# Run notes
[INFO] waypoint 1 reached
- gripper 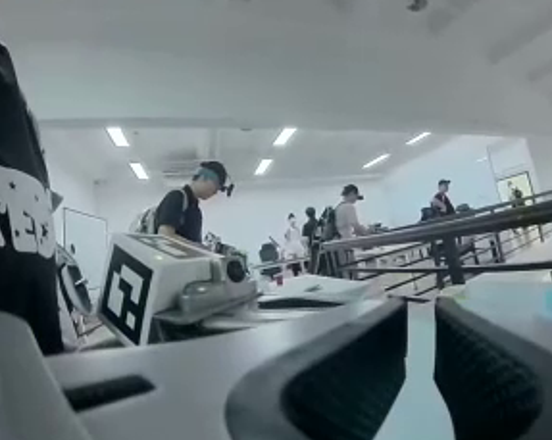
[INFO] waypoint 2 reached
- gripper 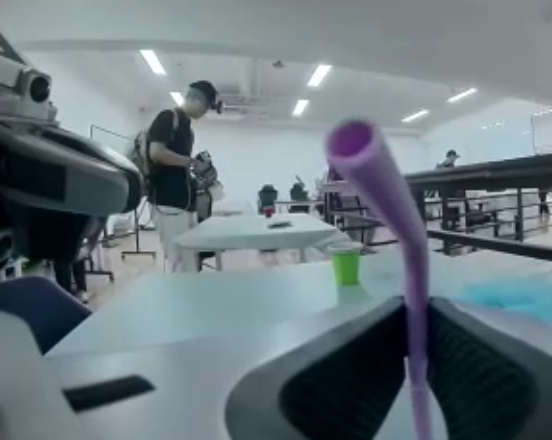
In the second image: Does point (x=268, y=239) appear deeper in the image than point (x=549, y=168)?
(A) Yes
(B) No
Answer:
A
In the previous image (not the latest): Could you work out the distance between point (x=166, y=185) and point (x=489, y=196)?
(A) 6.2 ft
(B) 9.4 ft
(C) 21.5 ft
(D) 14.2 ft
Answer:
C
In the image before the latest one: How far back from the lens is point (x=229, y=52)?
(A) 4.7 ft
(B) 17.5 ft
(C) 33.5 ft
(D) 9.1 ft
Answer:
D
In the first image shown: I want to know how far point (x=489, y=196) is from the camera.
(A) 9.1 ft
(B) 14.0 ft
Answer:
B
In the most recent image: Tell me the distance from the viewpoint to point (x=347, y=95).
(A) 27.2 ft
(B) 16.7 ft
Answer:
B
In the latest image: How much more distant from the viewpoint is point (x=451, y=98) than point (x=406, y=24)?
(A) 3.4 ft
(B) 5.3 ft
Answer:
B
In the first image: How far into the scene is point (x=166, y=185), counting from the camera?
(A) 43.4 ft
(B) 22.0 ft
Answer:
B
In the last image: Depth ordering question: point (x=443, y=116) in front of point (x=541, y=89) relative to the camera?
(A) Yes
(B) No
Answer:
B
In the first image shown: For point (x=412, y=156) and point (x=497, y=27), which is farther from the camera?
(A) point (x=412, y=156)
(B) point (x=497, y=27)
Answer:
A
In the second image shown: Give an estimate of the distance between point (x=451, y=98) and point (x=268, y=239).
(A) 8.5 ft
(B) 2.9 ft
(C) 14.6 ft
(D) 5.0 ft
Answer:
C
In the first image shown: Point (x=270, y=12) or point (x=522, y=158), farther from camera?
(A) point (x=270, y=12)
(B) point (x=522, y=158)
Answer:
B
